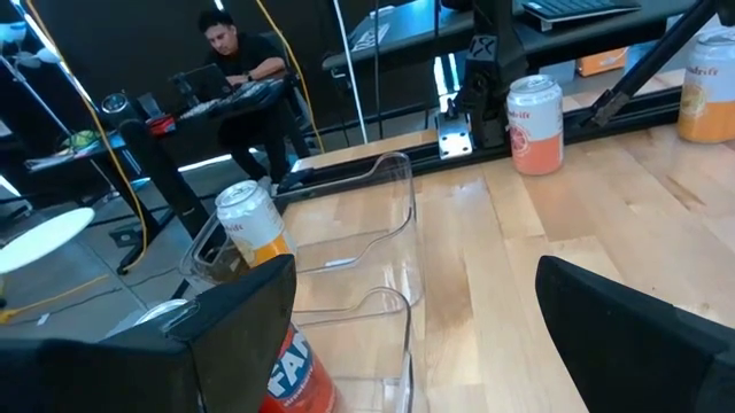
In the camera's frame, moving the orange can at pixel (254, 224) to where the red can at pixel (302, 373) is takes 9 cm to the right, 10 cm down and 16 cm back.
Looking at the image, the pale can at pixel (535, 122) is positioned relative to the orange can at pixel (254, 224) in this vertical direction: up.
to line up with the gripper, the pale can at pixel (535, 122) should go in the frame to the left.
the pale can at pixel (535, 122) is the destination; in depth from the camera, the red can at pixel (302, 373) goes farther
